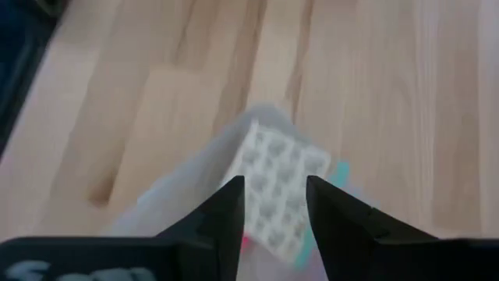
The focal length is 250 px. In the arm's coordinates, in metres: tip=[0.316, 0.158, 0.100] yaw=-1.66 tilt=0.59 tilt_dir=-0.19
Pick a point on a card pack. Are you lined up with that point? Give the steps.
Card pack: pixel (277, 176)
Spot straight below the gripper: (259, 190)
Gap right in the picture ≈ 0.012 m
Gap up in the picture ≈ 0.010 m
Picture right, in the arm's axes = (cos(yaw), sin(yaw)) = (cos(-1.66), sin(-1.66)) = (-0.089, -0.996)
Picture up, in the arm's axes = (-sin(yaw), cos(yaw)) = (0.996, -0.089)
Move = gap right × picture right + gap up × picture up = 0.012 × (-0.089, -0.996) + 0.010 × (0.996, -0.089) = (0.009, -0.013) m
Goal = tip + move = (0.316, 0.158) + (0.009, -0.013) = (0.325, 0.145) m
Distance to move = √(0.009² + (-0.013)²) = 0.016 m
Lined up (within 0.02 m)? 0.016 < 0.02, so yes
